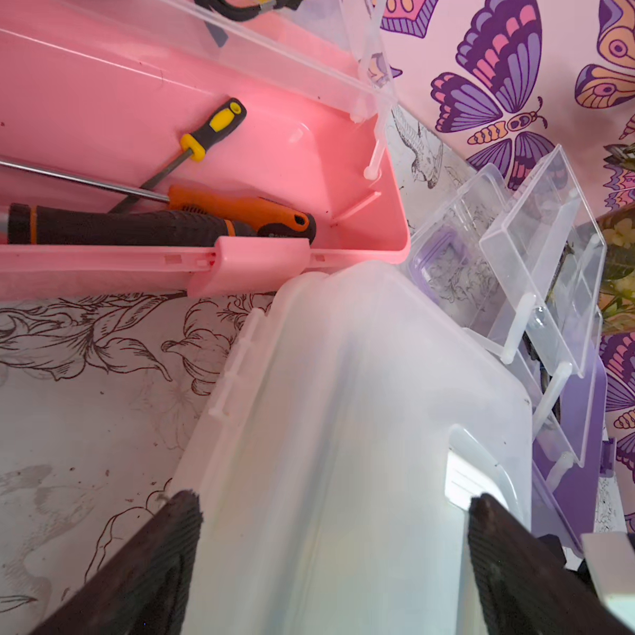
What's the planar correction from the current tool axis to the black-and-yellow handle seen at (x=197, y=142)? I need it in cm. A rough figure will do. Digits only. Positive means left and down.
9, -7
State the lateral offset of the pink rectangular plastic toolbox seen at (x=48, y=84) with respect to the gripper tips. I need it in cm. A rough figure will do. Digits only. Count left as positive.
16
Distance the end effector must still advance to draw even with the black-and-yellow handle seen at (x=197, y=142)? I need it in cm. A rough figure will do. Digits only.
20
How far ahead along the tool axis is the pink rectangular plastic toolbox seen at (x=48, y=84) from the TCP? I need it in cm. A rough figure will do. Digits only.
17
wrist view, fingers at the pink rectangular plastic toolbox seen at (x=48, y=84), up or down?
up
